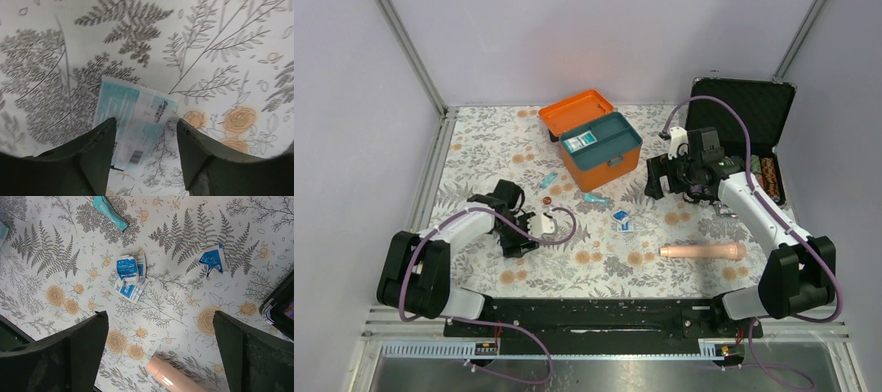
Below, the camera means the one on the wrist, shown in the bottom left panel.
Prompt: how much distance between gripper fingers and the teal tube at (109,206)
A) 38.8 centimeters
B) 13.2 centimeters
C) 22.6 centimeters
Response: C)

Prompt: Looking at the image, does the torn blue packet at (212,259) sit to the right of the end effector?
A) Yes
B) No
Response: A)

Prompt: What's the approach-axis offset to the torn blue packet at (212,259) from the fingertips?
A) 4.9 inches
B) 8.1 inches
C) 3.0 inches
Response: A)

